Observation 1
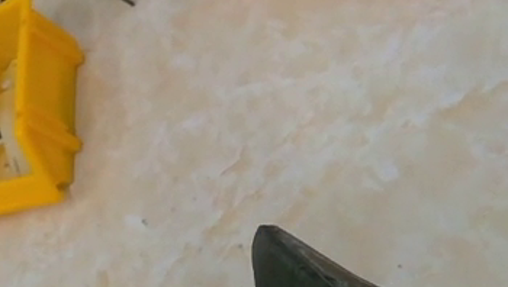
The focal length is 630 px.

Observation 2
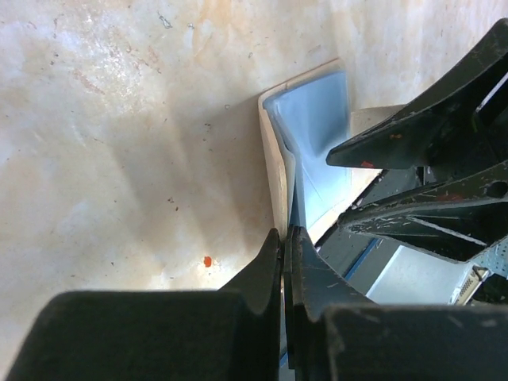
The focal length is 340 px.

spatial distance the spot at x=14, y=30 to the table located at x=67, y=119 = 2.9 cm
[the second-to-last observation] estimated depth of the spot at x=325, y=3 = 47.4 cm
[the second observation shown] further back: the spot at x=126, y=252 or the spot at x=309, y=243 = The spot at x=126, y=252
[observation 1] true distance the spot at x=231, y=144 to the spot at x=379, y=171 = 10.7 cm
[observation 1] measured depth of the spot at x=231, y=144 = 46.5 cm
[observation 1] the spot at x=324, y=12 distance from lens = 47.1 cm
